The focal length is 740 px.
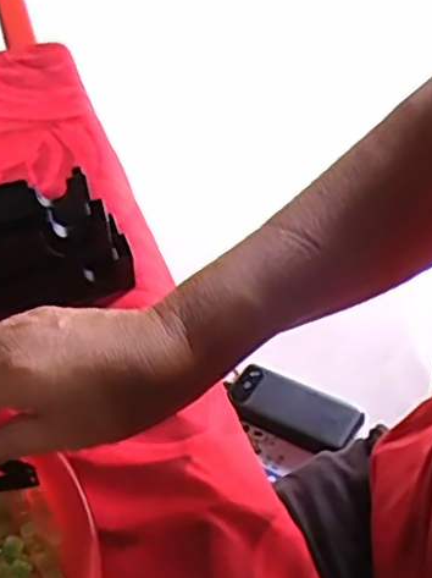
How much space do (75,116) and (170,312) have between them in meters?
0.37

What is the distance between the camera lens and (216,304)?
1.196 feet

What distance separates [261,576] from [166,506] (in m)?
0.06

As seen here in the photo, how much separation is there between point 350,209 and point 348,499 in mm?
175

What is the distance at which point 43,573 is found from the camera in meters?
0.35

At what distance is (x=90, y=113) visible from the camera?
0.68 metres

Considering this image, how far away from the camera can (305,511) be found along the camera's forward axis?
0.45 meters

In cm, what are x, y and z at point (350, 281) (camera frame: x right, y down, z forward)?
(6.7, -0.2, 39.6)

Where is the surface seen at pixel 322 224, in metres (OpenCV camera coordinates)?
(0.051, -0.030, 0.384)

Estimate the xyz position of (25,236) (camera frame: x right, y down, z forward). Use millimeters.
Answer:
(-123, -34, 474)

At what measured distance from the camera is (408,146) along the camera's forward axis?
1.284 feet

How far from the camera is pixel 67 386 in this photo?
34.0cm

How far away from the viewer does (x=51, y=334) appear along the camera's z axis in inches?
13.83

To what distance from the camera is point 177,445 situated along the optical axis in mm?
423

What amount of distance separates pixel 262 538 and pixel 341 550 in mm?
57

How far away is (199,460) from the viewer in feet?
1.37

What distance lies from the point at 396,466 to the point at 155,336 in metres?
0.17

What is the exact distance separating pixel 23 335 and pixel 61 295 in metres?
0.15
